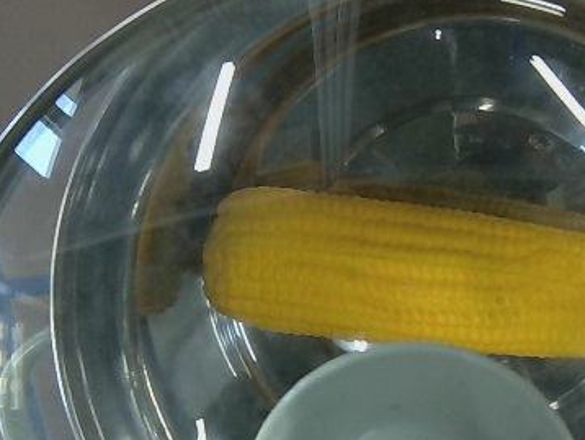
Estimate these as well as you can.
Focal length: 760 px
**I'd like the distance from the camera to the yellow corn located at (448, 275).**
Somewhere near 241 millimeters.

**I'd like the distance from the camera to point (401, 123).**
Somewhere near 256 millimeters.

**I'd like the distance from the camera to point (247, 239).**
Somewhere near 249 millimeters.

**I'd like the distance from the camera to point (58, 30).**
Somewhere near 356 millimeters.

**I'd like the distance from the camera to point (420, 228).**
Somewhere near 242 millimeters.

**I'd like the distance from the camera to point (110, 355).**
Somewhere near 247 millimeters.

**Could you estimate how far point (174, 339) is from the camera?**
About 269 millimeters from the camera.

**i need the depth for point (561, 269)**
Somewhere near 232 millimeters.

